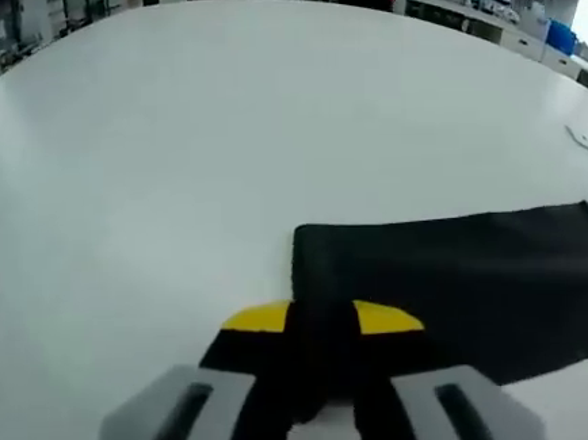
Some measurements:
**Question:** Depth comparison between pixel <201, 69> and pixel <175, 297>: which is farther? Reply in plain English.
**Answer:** Of the pair pixel <201, 69> and pixel <175, 297>, the one farther out is pixel <201, 69>.

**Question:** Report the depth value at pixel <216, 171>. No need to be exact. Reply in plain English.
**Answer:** Looking through the camera, pixel <216, 171> is about 19 centimetres away.

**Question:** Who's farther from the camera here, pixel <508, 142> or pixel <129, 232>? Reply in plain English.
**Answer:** Of pixel <508, 142> and pixel <129, 232>, the more distant from the viewpoint is pixel <508, 142>.

